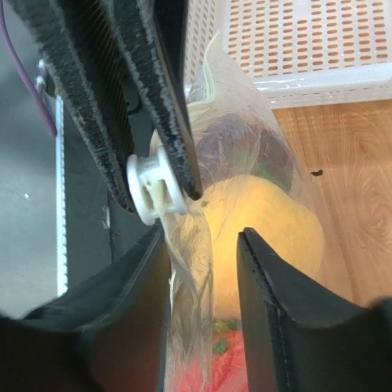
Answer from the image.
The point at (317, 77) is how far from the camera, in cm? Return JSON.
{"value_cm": 30.5}
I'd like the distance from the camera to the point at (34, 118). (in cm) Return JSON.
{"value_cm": 53.4}
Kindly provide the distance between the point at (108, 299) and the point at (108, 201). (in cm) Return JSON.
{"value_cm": 37.8}
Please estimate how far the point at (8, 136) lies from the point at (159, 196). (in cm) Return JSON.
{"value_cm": 51.2}
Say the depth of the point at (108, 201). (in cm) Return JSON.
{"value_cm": 45.1}
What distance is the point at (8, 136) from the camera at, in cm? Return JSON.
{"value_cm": 53.9}
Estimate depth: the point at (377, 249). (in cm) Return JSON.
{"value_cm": 35.3}
